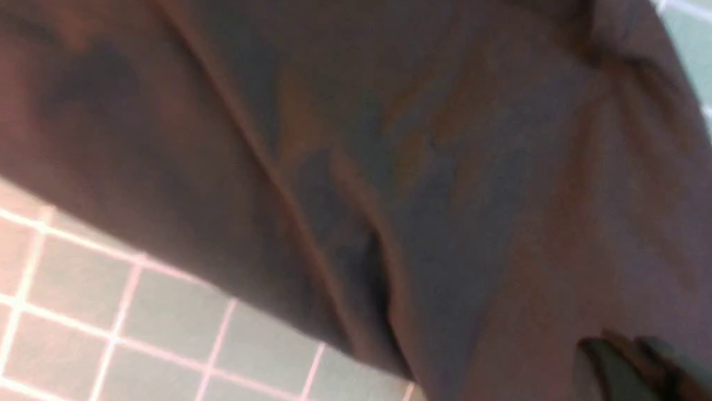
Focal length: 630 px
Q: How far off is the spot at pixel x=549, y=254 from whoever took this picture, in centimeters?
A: 28.2 centimeters
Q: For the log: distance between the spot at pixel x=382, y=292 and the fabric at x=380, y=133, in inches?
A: 2.8 inches
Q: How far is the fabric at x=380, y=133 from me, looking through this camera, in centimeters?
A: 27.8 centimeters
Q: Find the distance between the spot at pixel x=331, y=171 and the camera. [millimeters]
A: 276 millimeters
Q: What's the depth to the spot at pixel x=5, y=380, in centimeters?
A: 31.3 centimeters
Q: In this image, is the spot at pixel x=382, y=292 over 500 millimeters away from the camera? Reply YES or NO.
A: NO
